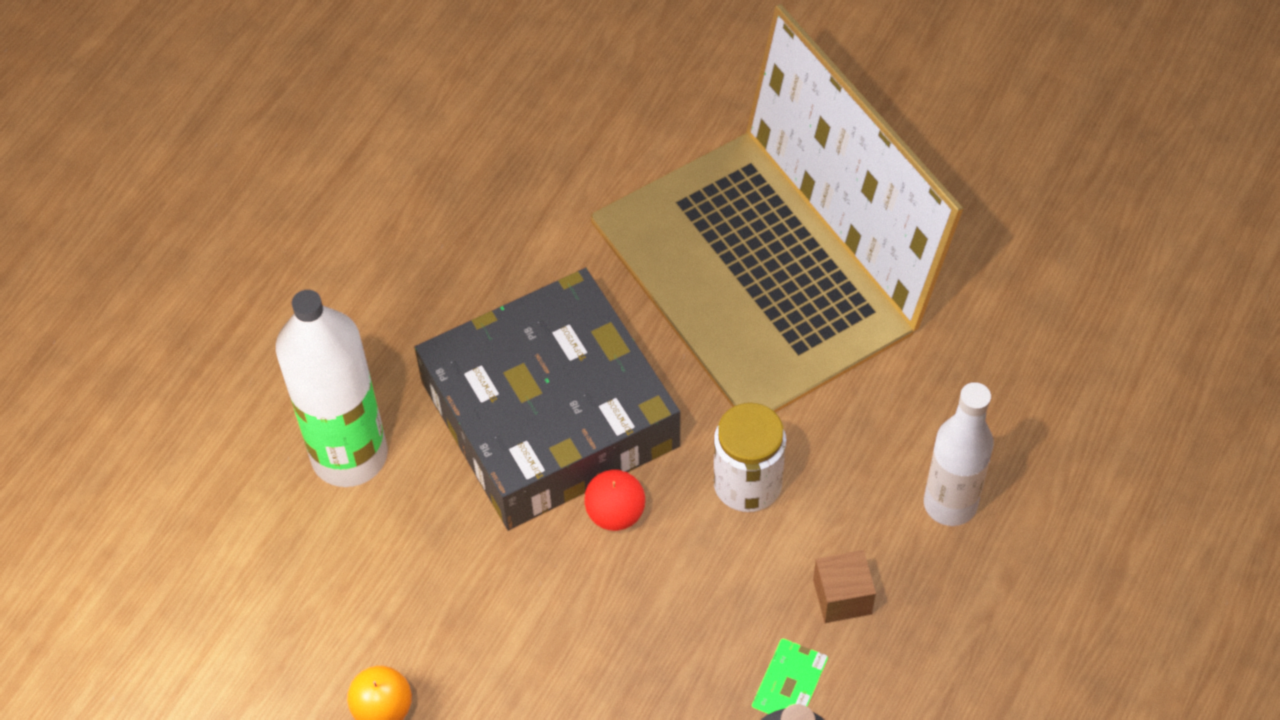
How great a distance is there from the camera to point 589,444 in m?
2.243

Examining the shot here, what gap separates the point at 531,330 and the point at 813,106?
1.396 ft

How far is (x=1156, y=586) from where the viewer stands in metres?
2.229

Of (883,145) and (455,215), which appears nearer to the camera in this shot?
(883,145)

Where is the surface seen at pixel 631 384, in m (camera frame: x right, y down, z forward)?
(-0.009, 0.027, 2.282)

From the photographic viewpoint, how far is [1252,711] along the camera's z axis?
215.0 cm

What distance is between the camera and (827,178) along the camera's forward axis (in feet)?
7.975

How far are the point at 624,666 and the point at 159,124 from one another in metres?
0.951

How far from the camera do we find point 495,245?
2.485 metres

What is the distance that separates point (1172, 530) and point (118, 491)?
117.9 centimetres

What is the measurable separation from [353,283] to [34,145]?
18.52 inches

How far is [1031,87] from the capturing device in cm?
260.0

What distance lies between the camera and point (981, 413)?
209.6 centimetres

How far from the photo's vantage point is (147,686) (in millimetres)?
2188

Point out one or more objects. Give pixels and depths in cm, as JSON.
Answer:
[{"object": "card", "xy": [789, 677], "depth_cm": 217.9}, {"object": "jar", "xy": [749, 457], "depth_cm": 218.5}]

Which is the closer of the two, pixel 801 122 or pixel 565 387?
pixel 565 387

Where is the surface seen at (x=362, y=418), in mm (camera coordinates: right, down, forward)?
(-300, 63, 2215)
